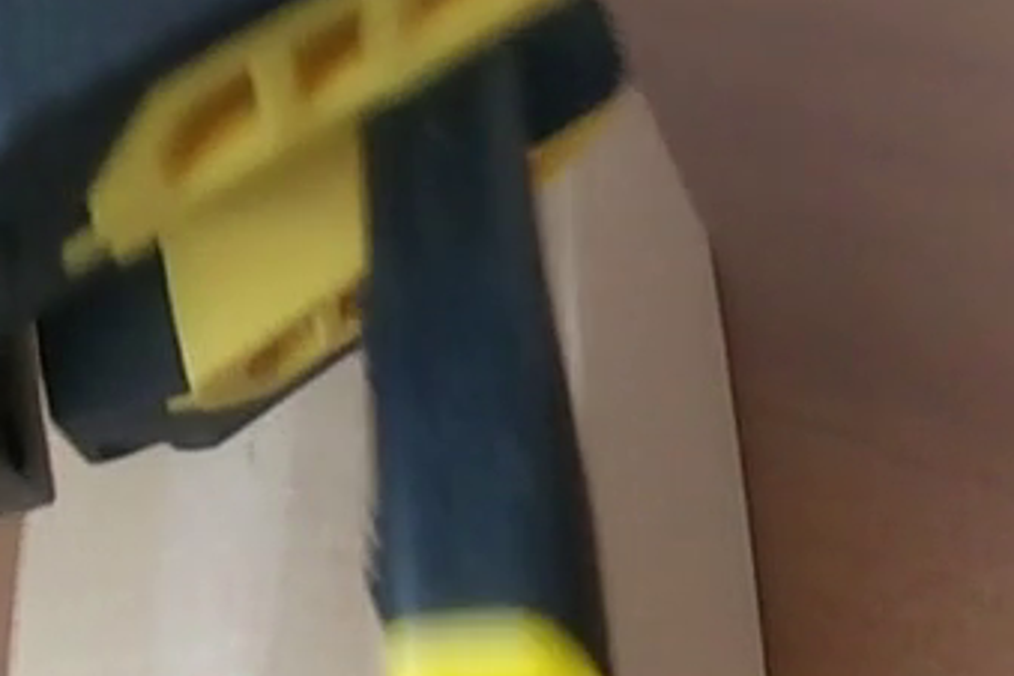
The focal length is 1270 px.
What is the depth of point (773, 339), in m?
0.41
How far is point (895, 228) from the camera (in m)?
0.41
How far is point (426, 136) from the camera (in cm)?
10.6
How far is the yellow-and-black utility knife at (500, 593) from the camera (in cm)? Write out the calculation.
Physical size ~ 1.7 cm
Edges: (377, 605), (600, 584)
Size in the image = sqrt((600 - 377)**2 + (605 - 584)**2) = 224 px
Distance from the camera = focal length * physical size / size in the image = 1270 * 1.7 / 224 = 9.6 cm
